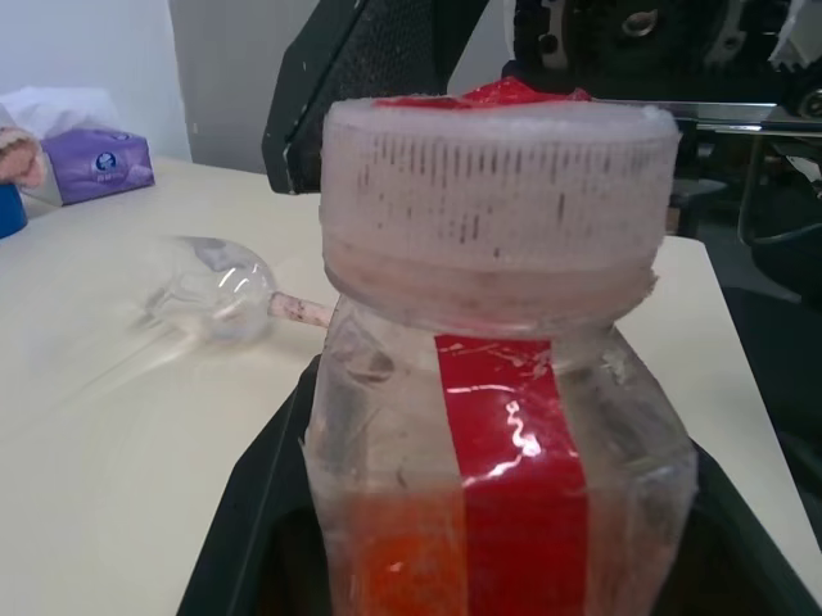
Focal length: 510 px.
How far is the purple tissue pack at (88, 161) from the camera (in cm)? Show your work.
True size ≈ 8.3 cm
Edges: (82, 128), (96, 196)
Size in the image = √((96 − 82)² + (196 − 128)²) = 69 px
Depth = focal length × true size ÷ size in the image = 510 × 8.3 ÷ 69 = 61.3 cm
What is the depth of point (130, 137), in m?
0.643
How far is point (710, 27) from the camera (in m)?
0.104
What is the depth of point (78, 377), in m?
0.310
